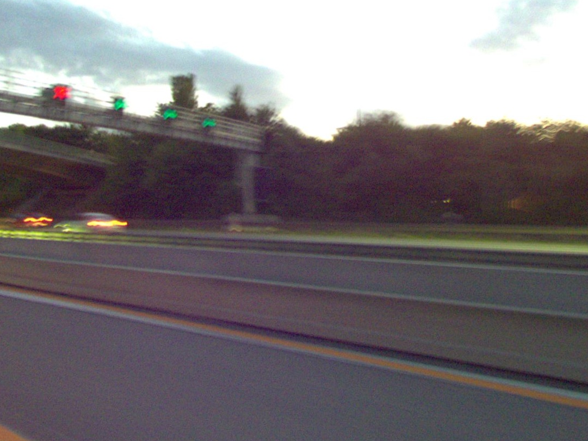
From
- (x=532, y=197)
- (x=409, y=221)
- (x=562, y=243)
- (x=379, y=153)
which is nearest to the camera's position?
(x=562, y=243)

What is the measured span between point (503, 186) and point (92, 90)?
23.4 metres

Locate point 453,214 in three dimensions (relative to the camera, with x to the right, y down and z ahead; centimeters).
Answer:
(941, -39, 3323)

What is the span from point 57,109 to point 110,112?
11.0 feet

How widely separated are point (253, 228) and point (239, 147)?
6.14 m

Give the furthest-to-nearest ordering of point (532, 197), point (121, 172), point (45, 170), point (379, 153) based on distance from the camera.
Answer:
1. point (45, 170)
2. point (121, 172)
3. point (379, 153)
4. point (532, 197)

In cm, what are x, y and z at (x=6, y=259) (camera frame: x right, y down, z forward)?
(-548, 73, 994)

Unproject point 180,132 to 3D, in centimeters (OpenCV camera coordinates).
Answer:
(-738, -556, 3459)

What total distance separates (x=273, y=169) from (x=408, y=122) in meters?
11.1

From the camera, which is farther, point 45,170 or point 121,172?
point 45,170

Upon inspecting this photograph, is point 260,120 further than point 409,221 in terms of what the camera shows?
Yes

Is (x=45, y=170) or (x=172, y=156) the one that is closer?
(x=172, y=156)

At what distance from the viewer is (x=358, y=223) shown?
36061 millimetres

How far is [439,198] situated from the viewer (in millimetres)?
34330

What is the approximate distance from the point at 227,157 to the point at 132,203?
36.8ft

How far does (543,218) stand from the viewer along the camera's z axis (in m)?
29.5

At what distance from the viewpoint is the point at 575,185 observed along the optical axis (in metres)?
29.4

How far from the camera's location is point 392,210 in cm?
3502

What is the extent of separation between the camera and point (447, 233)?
31.8 meters

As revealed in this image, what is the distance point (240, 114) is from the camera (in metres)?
46.9

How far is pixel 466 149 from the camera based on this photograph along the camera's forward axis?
34.0 m

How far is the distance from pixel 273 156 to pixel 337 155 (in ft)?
18.3

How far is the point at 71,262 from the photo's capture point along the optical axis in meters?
8.86
